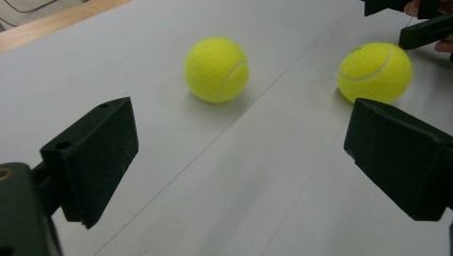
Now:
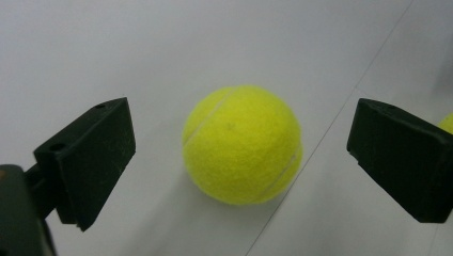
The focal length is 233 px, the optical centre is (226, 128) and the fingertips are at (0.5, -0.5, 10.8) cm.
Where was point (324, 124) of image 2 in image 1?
[274, 77]
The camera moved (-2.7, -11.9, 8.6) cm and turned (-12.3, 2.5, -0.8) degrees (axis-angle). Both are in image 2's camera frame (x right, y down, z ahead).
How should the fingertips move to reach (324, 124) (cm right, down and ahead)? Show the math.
In image 1: (274, 77)
Lens distortion: small
Without the rotation = (274, 77) rotated by (12.3, -2.5, 0.8) degrees = (268, 22)
Disparity in y = 22 - 124 = -102 px
Pixels from centre = 22 - 128 = -106 px
Depth = (focal length * move down - pixels from centre * move ahead) / disparity = (233 * (-11.9) - (-106) * 8.6) / (-102) = (-2772.7 - (-911.6)) / (-102) = -1861.1 / (-102) = 18.2 cm
Right of the camera = (x - centre x) * depth / focal length = (324 - 226) * 18.2 / 233 = 7.7 cm
Down from the camera = (y - centre y) * depth / focal length = (124 - 128) * 18.2 / 233 = -0.3 cm
Offset = (right, down, depth) - fingertips = (7.7, -0.3, 18.2) - (0.5, -0.5, 10.8) = (7.2, 0.2, 7.4) cm
Between the fingers? no
